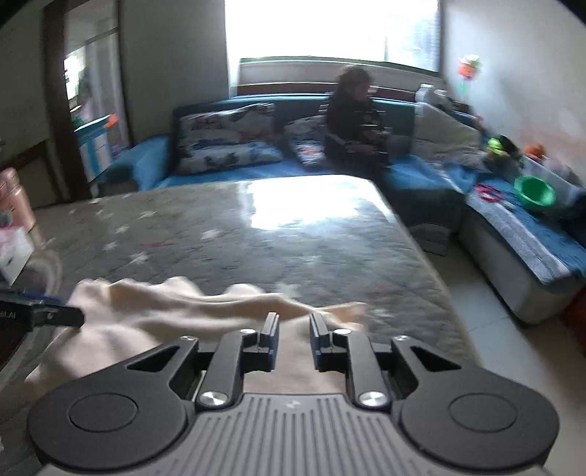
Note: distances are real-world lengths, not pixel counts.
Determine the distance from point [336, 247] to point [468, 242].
52.4 inches
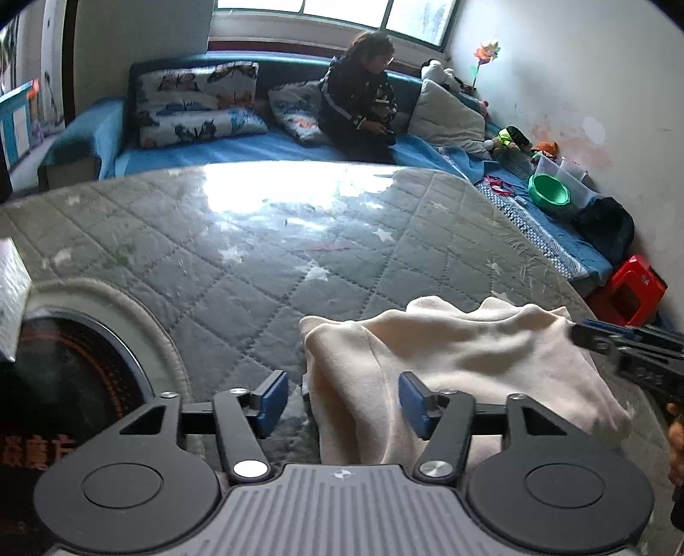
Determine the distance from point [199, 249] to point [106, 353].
4.7 inches
